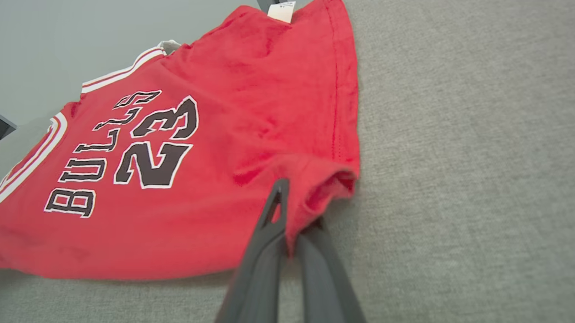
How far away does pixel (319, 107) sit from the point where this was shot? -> 18.3 centimeters.
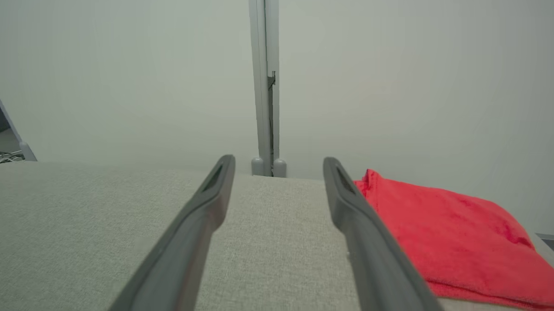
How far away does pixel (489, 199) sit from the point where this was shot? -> 61.0 centimeters.
